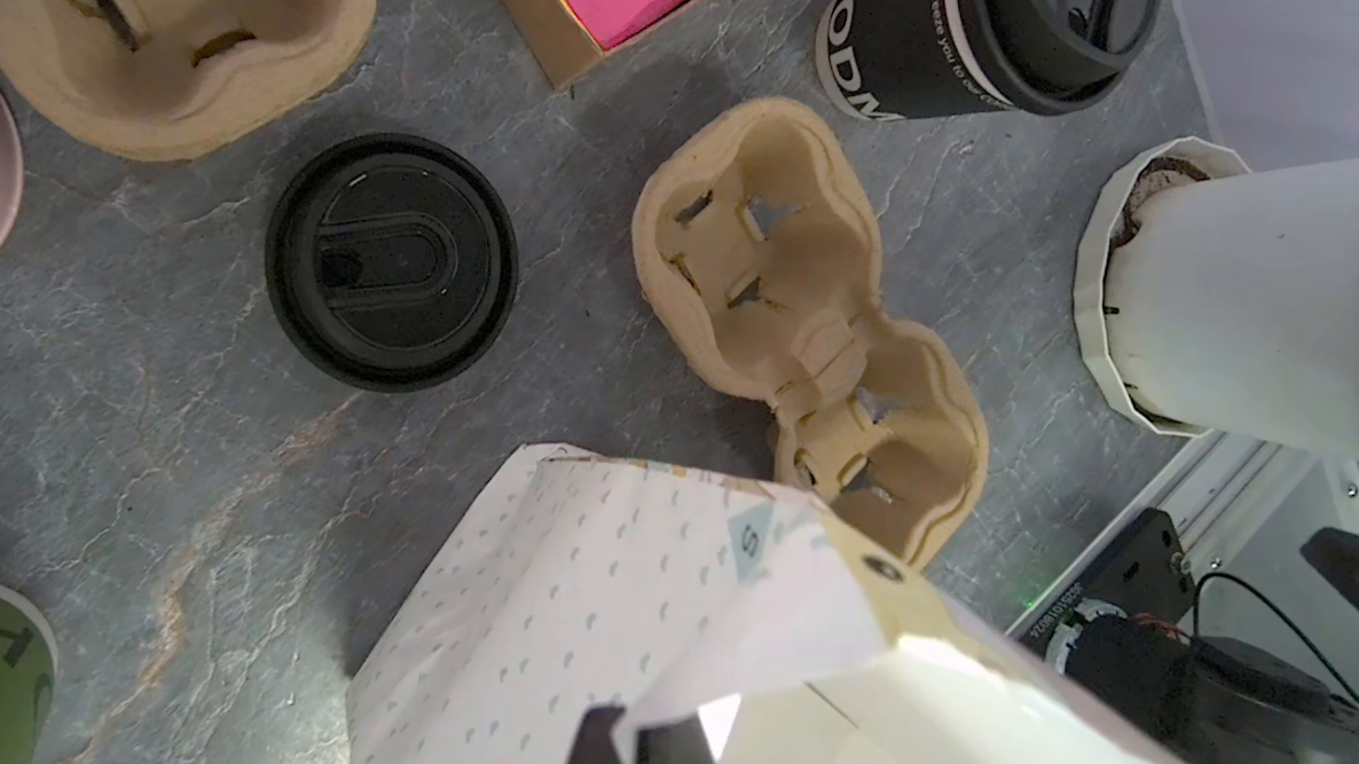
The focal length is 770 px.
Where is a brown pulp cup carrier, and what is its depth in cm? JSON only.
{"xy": [759, 249], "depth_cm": 34.2}
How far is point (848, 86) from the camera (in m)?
0.35
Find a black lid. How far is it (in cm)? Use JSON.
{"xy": [392, 244], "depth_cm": 27.3}
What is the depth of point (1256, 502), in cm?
51.9
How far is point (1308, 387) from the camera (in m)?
0.34
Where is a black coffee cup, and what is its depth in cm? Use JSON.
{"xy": [1011, 5], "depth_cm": 26.1}
